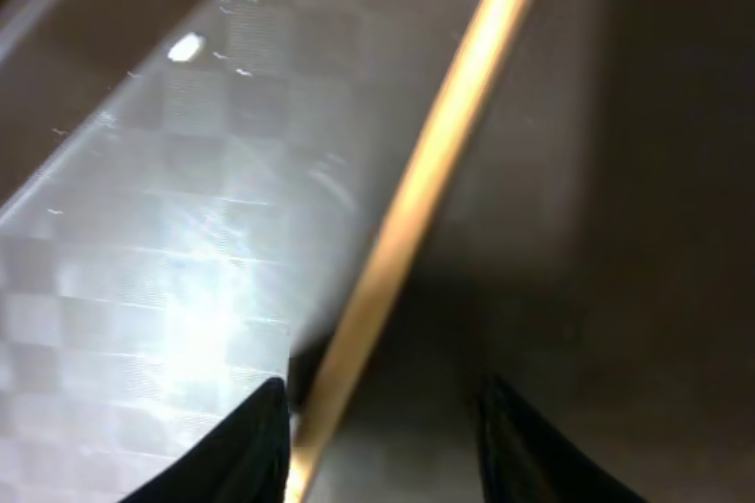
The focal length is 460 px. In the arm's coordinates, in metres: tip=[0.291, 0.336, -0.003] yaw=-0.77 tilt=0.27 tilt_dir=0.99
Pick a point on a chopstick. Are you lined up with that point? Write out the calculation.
Chopstick: at (413, 210)
Where the gripper would land: (375, 399)
Offset right in the picture ≈ 0.008 m
Offset up in the picture ≈ 0.042 m
Picture right, in the arm's axes = (cos(yaw), sin(yaw)) = (cos(-0.77), sin(-0.77)) = (0.718, -0.696)
Picture up, in the arm's axes = (-sin(yaw), cos(yaw)) = (0.696, 0.718)
Move = offset right × picture right + offset up × picture up = 0.008 × (0.718, -0.696) + 0.042 × (0.696, 0.718) = (0.035, 0.025) m
Goal = tip + move = (0.291, 0.336) + (0.035, 0.025) = (0.326, 0.361) m
Distance to move = √(0.035² + 0.025²) = 0.043 m
Lined up (within 0.02 m)? 0.043 ≥ 0.02, so no
